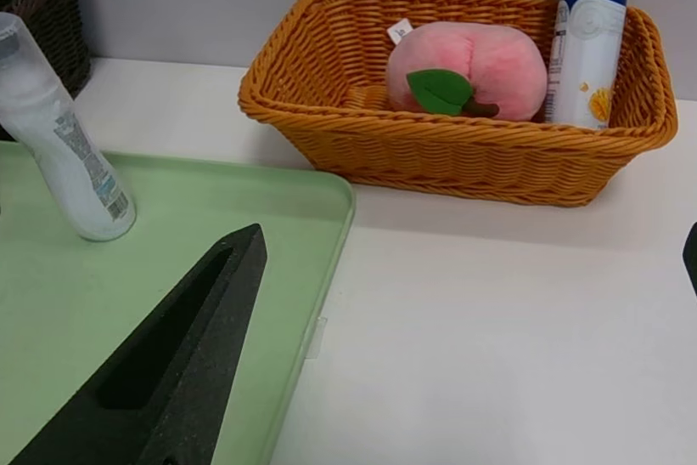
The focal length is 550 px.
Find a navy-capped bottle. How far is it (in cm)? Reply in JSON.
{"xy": [587, 50], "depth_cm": 39.3}
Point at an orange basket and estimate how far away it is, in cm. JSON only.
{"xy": [455, 160], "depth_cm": 38.4}
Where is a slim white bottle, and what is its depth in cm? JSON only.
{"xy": [57, 151], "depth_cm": 34.1}
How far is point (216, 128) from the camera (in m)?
0.50
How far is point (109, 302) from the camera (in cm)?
36.2
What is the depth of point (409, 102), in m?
0.41
